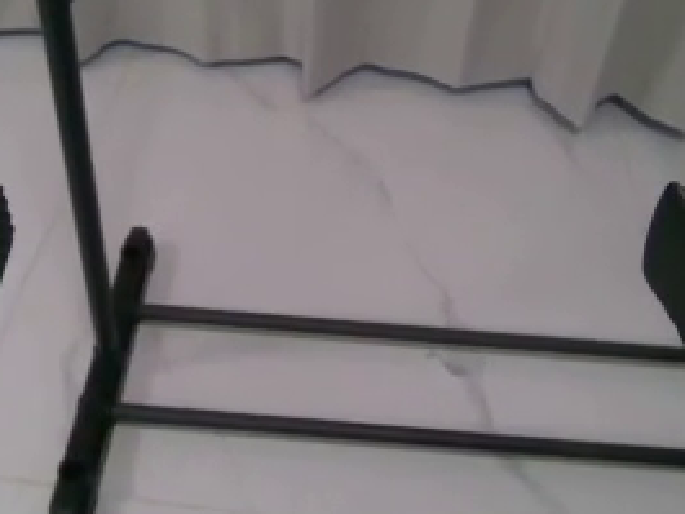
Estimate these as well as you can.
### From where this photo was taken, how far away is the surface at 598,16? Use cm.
approx. 124.0 cm

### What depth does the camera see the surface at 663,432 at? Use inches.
approx. 37.6 in

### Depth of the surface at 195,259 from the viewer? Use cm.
approx. 106.6 cm

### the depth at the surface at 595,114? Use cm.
approx. 138.5 cm

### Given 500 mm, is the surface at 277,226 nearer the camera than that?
nope

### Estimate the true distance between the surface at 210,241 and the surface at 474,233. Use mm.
approx. 356 mm

